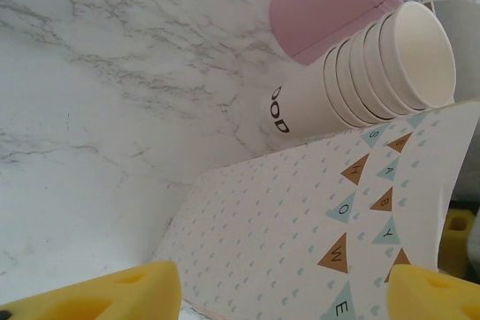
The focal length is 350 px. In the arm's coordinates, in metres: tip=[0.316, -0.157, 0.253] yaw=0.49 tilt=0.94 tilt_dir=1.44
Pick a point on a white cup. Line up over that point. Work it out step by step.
White cup: at (417, 55)
Going straight down, the gripper lands at: (103, 256)
Gap right in the picture ≈ 0.170 m
Gap up in the picture ≈ 0.157 m
Picture right, in the arm's axes = (cos(yaw), sin(yaw)) = (cos(0.49), sin(0.49)) = (0.882, 0.471)
Picture up, in the arm's axes = (-sin(yaw), cos(yaw)) = (-0.471, 0.882)
Move = gap right · picture right + gap up · picture up = 0.170 · (0.882, 0.471) + 0.157 · (-0.471, 0.882) = (0.076, 0.219) m
Target = tip + move = (0.316, -0.157) + (0.076, 0.219) = (0.392, 0.062) m
Length of the move = √(0.076² + 0.219²) = 0.232 m
Already lined up (within 0.02 m)? 0.232 ≥ 0.02, so no
